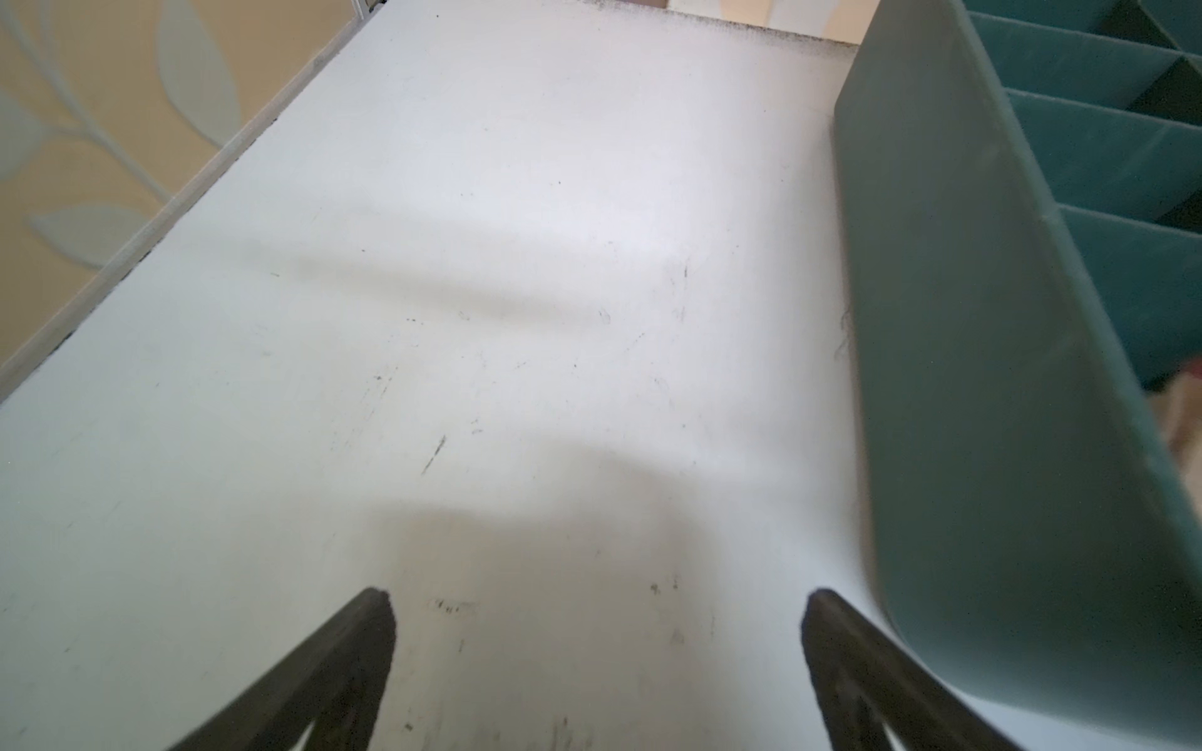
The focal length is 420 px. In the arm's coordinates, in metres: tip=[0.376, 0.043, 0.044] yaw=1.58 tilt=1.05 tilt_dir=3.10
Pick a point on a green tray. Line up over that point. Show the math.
Green tray: pixel (963, 390)
Going straight down, the gripper lands at: (588, 630)
Error right in the image ≈ 0.094 m
Error up in the image ≈ 0.047 m
Image right, in the arm's axes = (cos(yaw), sin(yaw)) = (cos(1.58), sin(1.58)) = (-0.009, 1.000)
Image up, in the arm's axes = (-sin(yaw), cos(yaw)) = (-1.000, -0.009)
Move = error right × image right + error up × image up = 0.094 × (-0.009, 1.000) + 0.047 × (-1.000, -0.009) = (-0.048, 0.094) m
Goal = tip + move = (0.376, 0.043) + (-0.048, 0.094) = (0.328, 0.137) m
Distance to move = √((-0.048)² + 0.094²) = 0.106 m
Lined up to begin with (within 0.02 m)? 0.106 ≥ 0.02, so no
